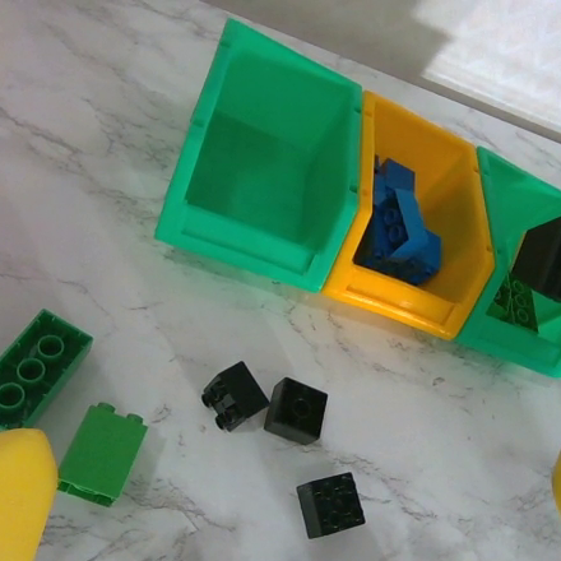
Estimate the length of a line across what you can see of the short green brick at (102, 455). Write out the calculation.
Actual size ~ 3.1 cm
Endpoints: (71, 442), (131, 467)
Size in the image = sqrt((131 - 71)**2 + (467 - 442)**2) = 65 px
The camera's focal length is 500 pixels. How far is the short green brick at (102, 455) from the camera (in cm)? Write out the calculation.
Depth = focal length * actual size / size in the image = 500 * 3.1 / 65 = 23.8 cm
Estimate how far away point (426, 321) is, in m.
0.386
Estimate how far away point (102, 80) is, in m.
0.397
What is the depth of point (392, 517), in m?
0.335
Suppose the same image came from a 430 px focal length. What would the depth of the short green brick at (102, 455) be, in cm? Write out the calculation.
Depth = focal length * actual size / size in the image = 430 * 3.1 / 65 = 20.5 cm
